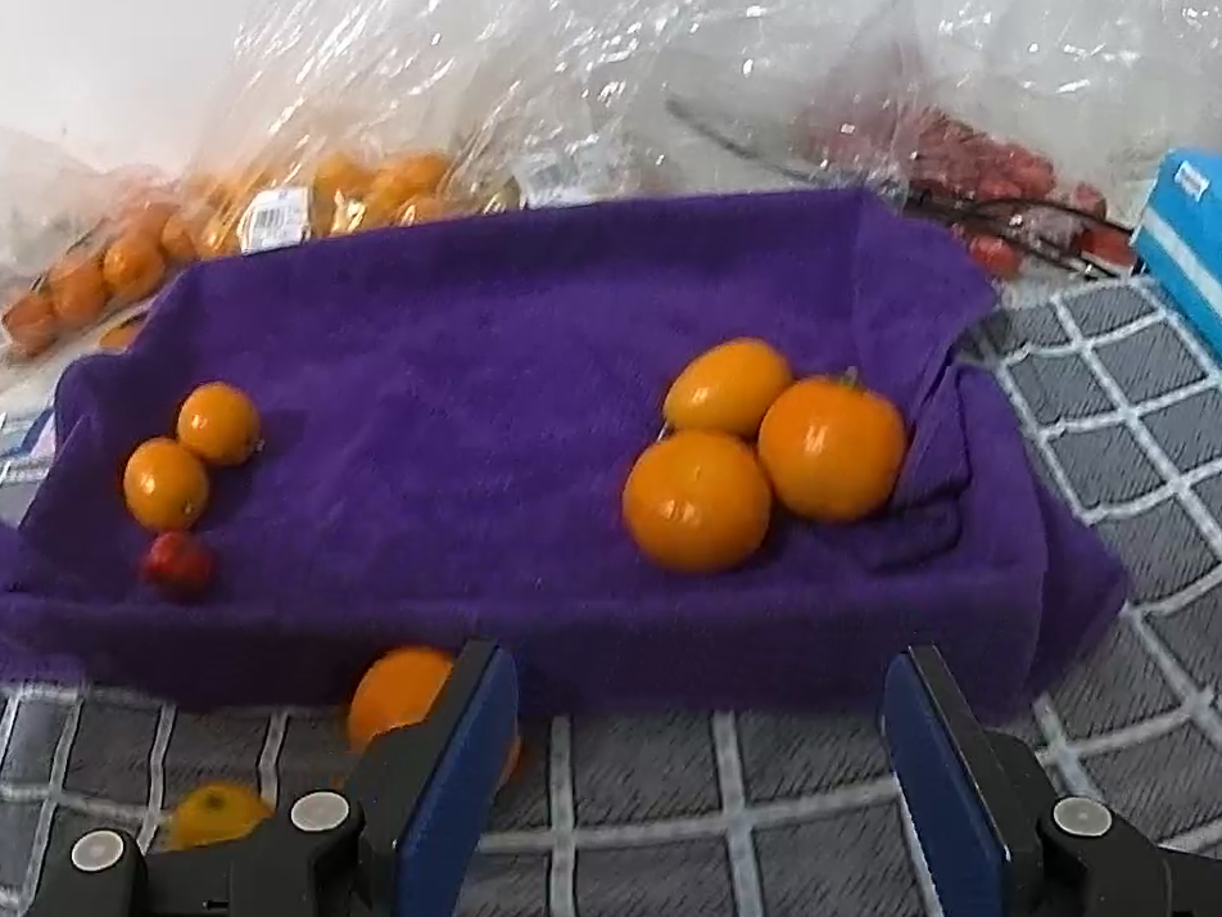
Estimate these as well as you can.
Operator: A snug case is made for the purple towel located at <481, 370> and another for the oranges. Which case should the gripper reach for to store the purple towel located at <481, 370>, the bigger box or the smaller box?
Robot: the bigger box
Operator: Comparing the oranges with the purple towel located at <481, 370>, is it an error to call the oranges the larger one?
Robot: yes
